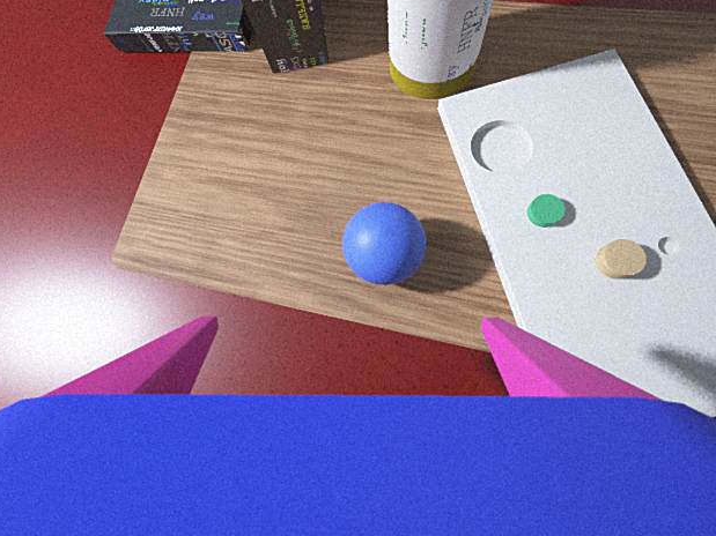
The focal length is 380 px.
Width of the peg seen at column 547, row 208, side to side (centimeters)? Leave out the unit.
1.6
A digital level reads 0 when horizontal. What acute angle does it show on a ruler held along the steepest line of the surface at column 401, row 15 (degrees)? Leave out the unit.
90
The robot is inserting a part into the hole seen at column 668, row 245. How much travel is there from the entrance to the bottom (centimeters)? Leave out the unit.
0.4
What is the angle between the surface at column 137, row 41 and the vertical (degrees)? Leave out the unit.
0
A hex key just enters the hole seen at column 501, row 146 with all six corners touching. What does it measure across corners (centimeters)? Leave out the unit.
3.4
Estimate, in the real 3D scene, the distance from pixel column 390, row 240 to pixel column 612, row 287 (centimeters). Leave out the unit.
11.4
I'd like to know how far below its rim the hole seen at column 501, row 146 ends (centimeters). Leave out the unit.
0.6
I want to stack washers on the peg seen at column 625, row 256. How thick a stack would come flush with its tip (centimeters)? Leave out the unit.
0.9
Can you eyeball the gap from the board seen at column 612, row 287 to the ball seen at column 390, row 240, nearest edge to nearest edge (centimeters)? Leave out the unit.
3.6
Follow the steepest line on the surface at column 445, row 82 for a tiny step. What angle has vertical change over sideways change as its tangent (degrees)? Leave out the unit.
89
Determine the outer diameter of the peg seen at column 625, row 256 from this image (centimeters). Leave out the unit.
1.8
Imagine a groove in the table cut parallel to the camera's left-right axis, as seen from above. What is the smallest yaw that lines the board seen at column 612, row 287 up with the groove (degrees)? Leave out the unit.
76
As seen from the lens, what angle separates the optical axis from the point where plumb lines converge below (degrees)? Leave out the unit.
15
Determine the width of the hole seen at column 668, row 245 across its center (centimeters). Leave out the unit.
1.0
